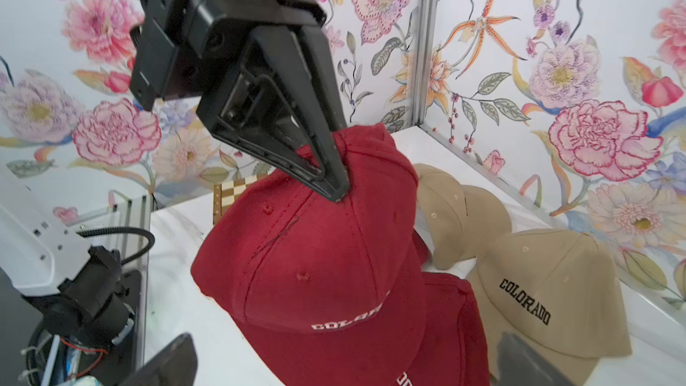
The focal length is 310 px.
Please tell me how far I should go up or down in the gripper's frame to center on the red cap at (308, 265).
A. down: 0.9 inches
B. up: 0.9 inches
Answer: A.
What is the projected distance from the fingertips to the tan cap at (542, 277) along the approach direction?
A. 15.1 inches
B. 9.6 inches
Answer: B.
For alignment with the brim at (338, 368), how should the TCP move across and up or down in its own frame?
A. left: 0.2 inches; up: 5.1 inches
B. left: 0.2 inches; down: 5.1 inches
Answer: B.
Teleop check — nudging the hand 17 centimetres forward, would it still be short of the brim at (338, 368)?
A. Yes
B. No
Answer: B.
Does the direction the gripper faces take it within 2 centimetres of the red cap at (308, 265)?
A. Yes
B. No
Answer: B.
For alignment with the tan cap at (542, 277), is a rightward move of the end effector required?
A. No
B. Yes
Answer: B.
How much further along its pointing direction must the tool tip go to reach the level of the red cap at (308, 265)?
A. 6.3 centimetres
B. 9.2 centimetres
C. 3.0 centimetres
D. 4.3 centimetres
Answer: A.
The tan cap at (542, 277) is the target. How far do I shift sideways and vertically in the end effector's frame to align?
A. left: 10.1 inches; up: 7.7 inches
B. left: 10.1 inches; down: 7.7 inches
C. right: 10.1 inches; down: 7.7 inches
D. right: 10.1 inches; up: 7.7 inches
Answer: C.
